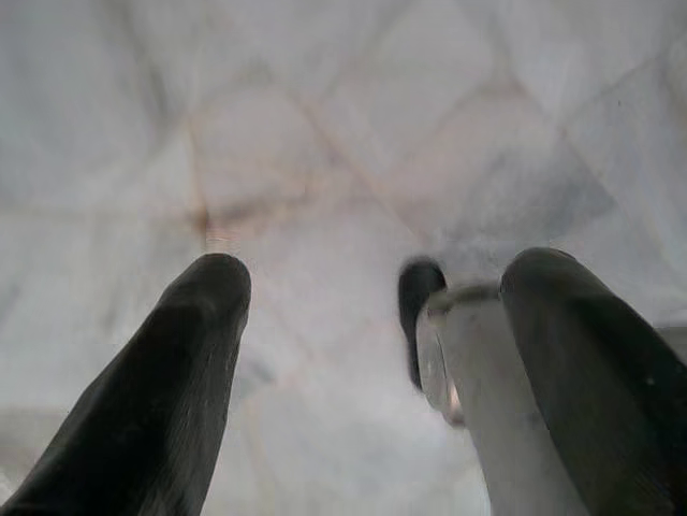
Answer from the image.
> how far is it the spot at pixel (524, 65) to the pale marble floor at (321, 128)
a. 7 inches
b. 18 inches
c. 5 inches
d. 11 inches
d
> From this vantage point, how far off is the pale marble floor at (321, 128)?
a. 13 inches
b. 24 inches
b
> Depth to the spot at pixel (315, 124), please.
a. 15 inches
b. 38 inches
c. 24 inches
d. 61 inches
c
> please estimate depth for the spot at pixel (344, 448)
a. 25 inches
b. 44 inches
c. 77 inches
a
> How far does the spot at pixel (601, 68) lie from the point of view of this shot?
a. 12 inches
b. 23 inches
b
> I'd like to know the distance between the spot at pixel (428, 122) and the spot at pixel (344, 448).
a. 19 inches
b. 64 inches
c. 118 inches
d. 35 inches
a
